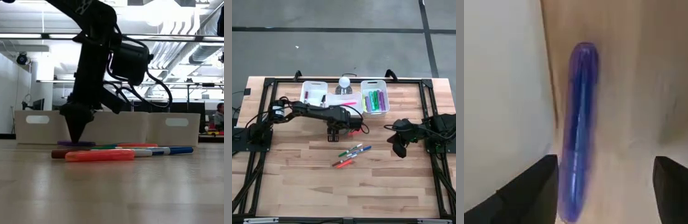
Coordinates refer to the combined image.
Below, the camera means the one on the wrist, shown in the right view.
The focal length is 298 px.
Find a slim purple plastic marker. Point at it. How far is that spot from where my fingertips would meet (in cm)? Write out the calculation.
Where the fingertips would meet: at (612, 171), depth ~ 11.0 cm
Slim purple plastic marker: at (577, 131), depth ~ 12.1 cm
Forward = object depth - fingertip depth = 12.1 - 11.0 = 1.1 cm
Right of the fingertips ~ -1.3 cm
Down from the fingertips ~ -1.4 cm
Distance = sqrt(forward**2 + right**2 + down**2) = sqrt(1.1**2 + (-1.3)**2 + (-1.4)**2) = 2.2 cm
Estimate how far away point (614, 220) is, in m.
0.15
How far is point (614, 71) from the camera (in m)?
0.11
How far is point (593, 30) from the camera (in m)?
0.10
